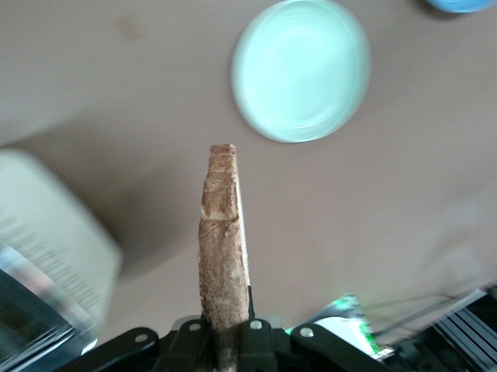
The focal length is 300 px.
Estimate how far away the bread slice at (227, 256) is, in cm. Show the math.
True size: about 1.8 cm
Edges: (200, 258), (246, 256)
Apparent size = sqrt((246 - 200)^2 + (258 - 256)^2) = 46 px
Depth = focal length * true size / apparent size = 300 * 1.8 / 46 = 11.7 cm
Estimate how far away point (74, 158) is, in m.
0.433
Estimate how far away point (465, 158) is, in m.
0.599
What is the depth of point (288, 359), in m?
0.106
